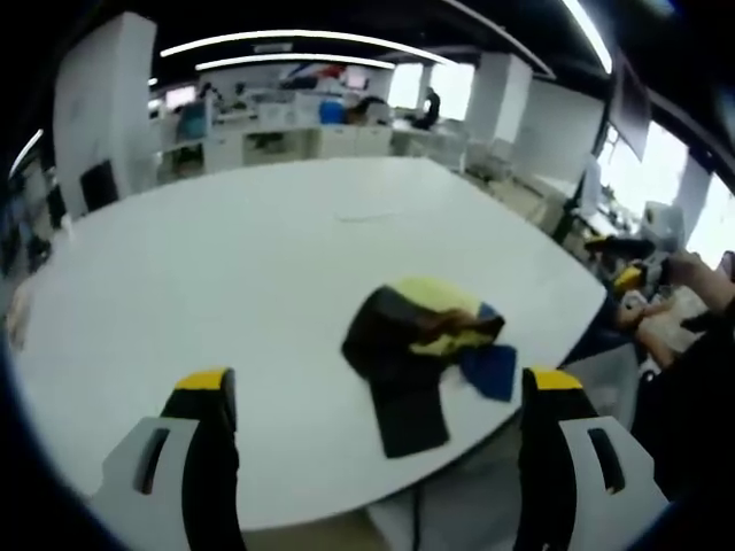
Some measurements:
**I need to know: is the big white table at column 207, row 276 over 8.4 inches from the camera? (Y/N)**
Y

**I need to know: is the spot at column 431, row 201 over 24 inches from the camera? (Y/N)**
Y

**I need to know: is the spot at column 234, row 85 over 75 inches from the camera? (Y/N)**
Y

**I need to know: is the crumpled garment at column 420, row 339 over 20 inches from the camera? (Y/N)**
N

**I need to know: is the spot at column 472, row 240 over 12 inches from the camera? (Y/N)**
Y

